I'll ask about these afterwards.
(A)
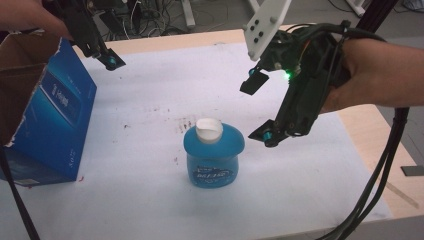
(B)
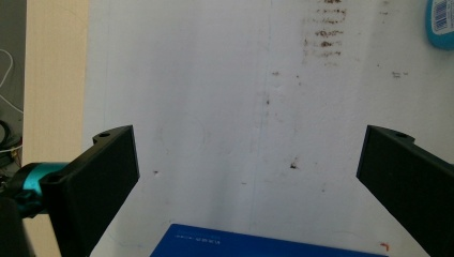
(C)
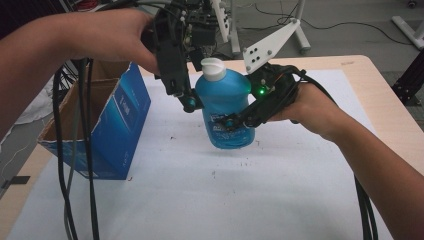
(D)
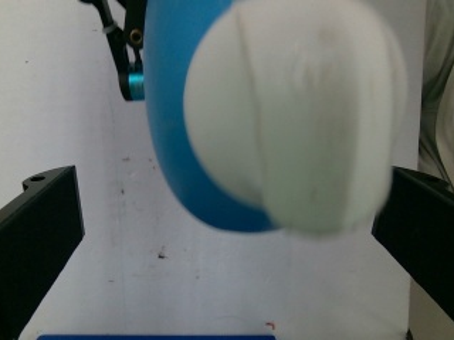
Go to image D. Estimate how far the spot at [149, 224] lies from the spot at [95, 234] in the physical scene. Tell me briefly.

Roughly 5 centimetres.

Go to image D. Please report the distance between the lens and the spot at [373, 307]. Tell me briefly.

Estimated at 34 centimetres.

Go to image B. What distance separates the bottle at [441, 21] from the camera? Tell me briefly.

Somewhere near 22 centimetres.

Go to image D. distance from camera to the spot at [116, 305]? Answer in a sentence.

The depth is 31 centimetres.

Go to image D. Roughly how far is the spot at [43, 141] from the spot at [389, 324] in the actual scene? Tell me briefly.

Roughly 40 centimetres in a straight line.

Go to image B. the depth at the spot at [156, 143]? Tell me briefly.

Maybe 26 centimetres.

